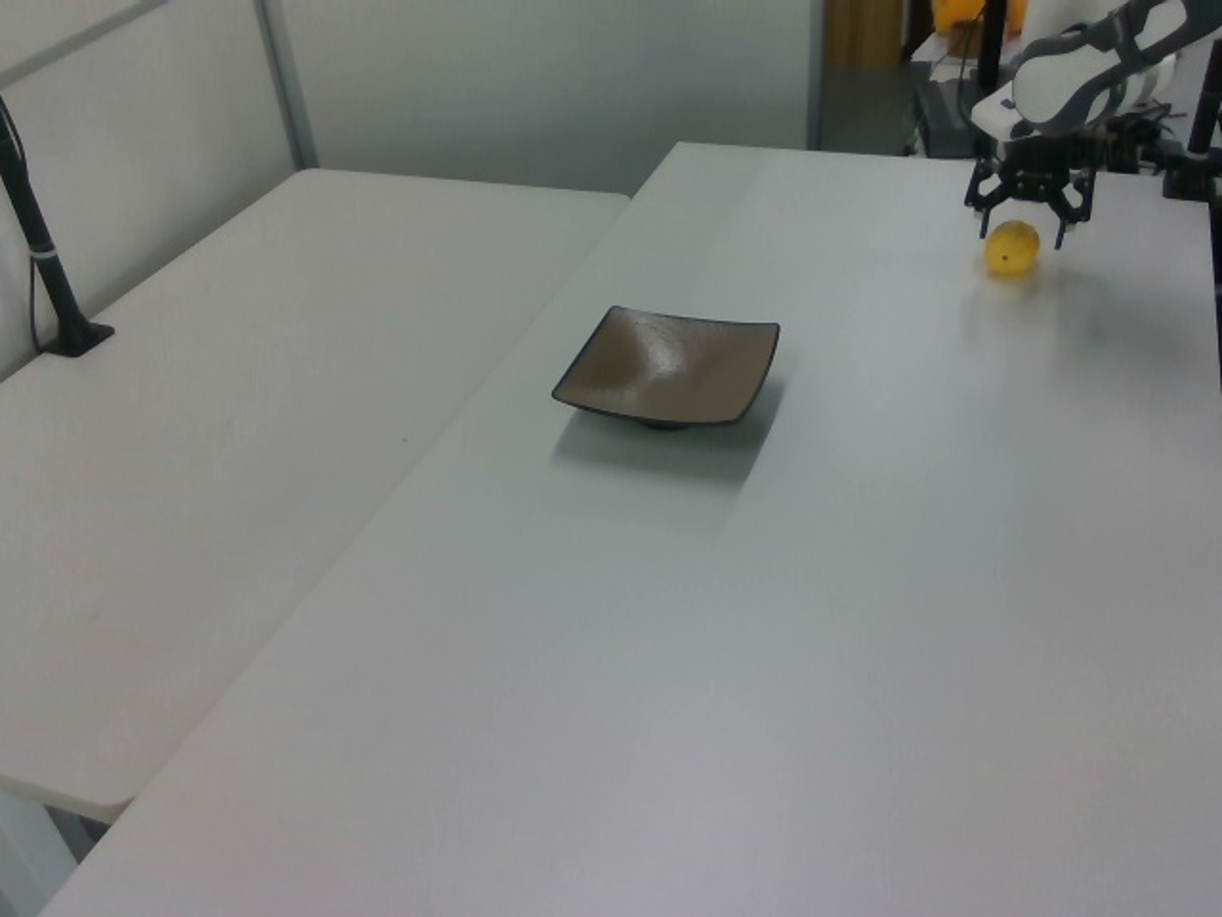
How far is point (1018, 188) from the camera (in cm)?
144.0
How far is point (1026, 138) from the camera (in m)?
1.380
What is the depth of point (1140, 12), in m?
1.102
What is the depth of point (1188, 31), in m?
1.074
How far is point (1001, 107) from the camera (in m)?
1.354
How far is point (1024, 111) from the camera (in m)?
1.241
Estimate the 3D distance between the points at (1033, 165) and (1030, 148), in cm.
2.2
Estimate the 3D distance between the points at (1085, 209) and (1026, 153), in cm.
11.3
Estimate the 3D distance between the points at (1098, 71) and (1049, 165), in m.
0.240
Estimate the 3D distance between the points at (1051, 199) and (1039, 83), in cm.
25.9
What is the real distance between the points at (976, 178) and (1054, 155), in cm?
10.4
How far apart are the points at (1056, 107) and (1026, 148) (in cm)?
18.2
